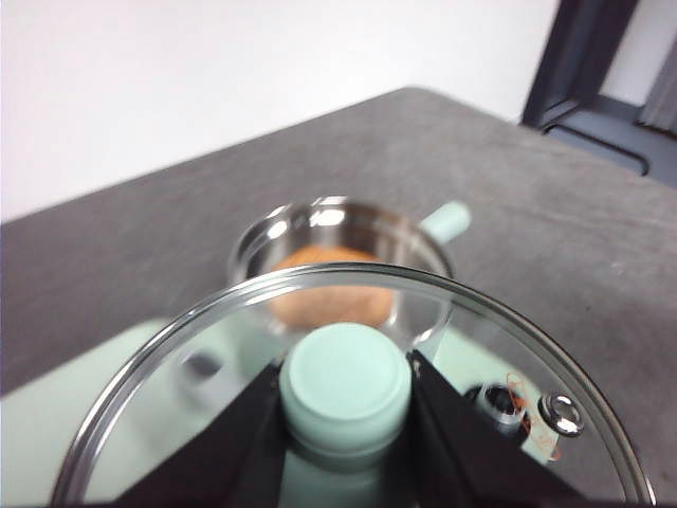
Relative to the spot at 426,478, how far back does the steamer at 344,238 sit?
A. 30.2 centimeters
B. 18.0 centimeters
A. 30.2 centimeters
Depth ordering question: the spot at 224,230 in front of the spot at 659,211 relative to the camera?
A. No
B. Yes
B. Yes
The steamer at 344,238 is how far from the spot at 659,211?
A. 33.3 centimeters
B. 19.9 centimeters
C. 55.8 centimeters
C. 55.8 centimeters
is the camera less than 100 centimeters away from the spot at 585,343
A. Yes
B. No
A. Yes
